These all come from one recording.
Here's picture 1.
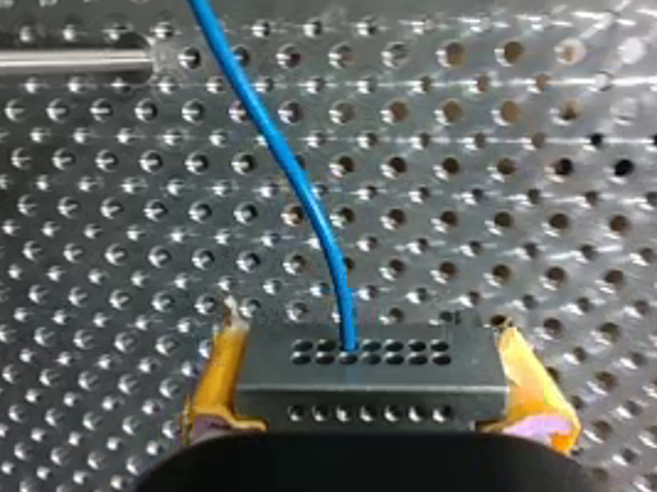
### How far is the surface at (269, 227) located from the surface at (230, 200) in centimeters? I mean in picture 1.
1.9 cm.

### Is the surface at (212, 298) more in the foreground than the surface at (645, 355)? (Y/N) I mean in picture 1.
N.

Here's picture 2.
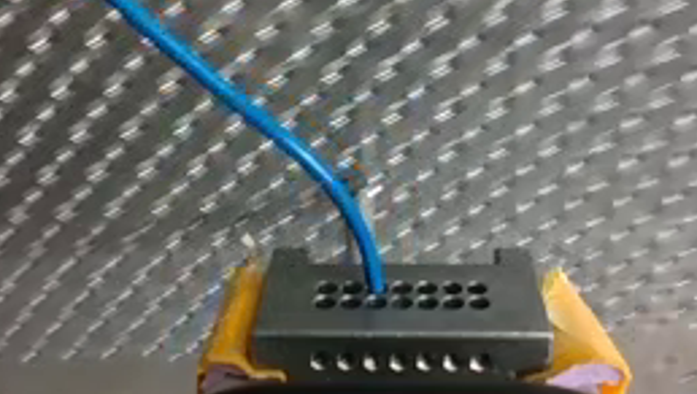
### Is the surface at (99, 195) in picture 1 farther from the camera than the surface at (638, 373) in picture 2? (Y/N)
N.

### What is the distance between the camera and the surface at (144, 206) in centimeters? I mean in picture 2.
34.4 cm.

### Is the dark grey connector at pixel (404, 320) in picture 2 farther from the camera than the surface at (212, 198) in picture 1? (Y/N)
N.

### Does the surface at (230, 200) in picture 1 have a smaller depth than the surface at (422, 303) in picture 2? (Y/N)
N.

